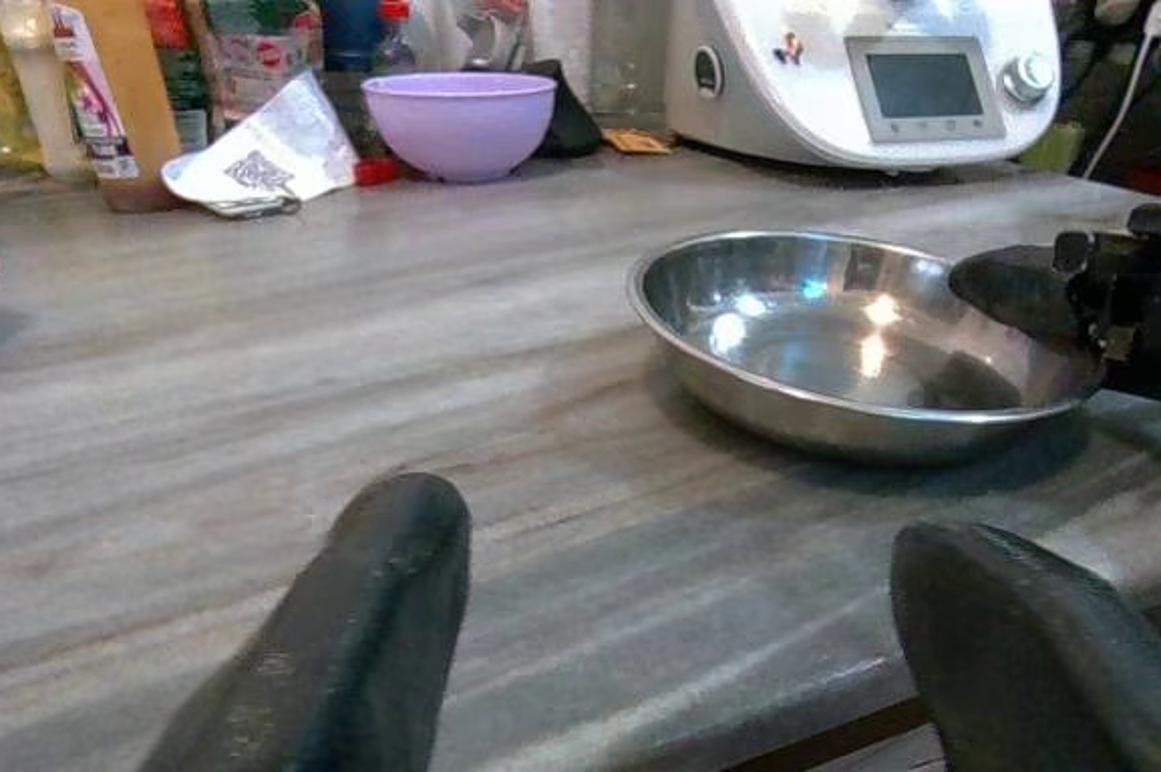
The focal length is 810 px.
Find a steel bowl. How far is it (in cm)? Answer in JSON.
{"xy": [834, 342], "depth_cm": 31.6}
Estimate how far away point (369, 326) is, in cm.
34.5
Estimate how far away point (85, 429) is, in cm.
26.4
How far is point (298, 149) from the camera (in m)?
0.56
